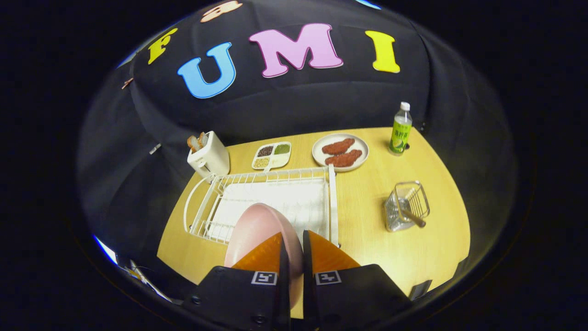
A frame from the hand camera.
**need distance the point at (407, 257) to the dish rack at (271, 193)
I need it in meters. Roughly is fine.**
approx 0.44 m

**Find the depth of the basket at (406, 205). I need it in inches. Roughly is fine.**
Its depth is about 12 in.

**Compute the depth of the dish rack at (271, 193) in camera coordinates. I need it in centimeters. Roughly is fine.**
It's 46 cm away.

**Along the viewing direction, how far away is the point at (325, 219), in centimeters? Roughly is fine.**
It's about 35 cm away.

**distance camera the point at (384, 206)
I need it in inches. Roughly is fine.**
That's 13 in.

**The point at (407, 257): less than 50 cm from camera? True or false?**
true

